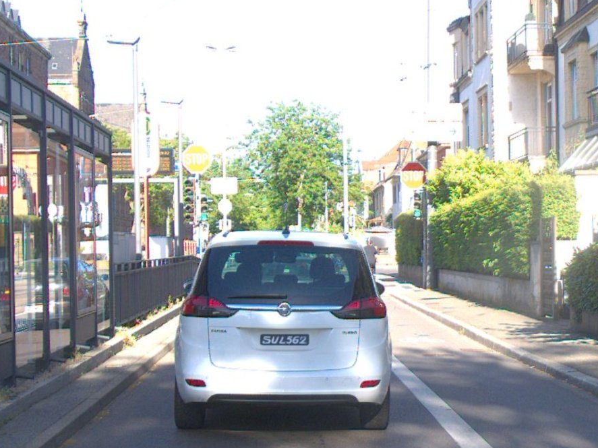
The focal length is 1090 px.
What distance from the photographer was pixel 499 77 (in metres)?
42.0

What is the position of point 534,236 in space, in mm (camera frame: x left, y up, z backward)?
(-4668, -242, -21292)

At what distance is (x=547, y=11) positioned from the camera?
135 feet

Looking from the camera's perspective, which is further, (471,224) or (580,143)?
(580,143)

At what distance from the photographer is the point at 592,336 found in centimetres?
1633

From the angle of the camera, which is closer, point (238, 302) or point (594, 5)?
point (238, 302)

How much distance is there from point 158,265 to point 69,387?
9367 millimetres

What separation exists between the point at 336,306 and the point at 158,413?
2458 millimetres

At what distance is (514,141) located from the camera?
138 ft

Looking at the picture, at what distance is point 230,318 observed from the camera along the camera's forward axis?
8.39 m

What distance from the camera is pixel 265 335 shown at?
27.5ft

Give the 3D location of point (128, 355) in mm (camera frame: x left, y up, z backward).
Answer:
(2149, -1589, -13982)

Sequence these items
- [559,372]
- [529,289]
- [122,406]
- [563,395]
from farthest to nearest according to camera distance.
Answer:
[529,289]
[559,372]
[563,395]
[122,406]

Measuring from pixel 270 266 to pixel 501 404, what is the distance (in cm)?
335

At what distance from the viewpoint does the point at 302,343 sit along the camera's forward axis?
8.42m

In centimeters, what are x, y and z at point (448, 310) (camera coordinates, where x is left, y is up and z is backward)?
(-327, -182, -2366)

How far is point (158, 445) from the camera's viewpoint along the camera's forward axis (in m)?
8.44

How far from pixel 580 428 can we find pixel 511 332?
30.1 feet

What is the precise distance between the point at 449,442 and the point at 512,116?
34754mm

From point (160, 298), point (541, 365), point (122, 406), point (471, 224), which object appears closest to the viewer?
point (122, 406)

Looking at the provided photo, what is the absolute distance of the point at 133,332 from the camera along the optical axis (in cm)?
1551

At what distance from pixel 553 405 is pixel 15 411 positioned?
5.06m

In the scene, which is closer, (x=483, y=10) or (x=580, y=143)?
(x=580, y=143)
